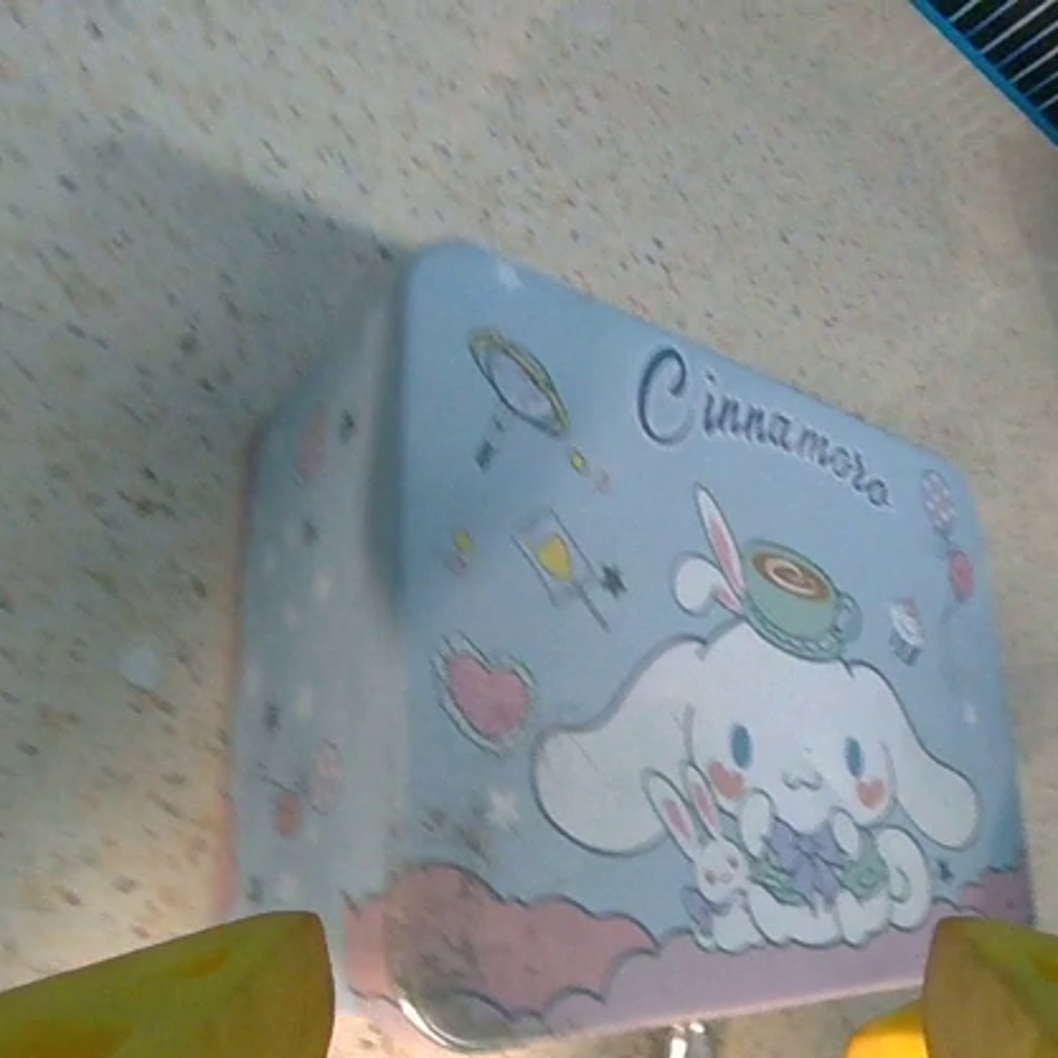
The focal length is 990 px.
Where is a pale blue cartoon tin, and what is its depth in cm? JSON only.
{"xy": [625, 737], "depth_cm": 16.6}
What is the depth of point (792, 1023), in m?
0.280
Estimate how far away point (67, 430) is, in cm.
19.0
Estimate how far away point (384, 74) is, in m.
0.267
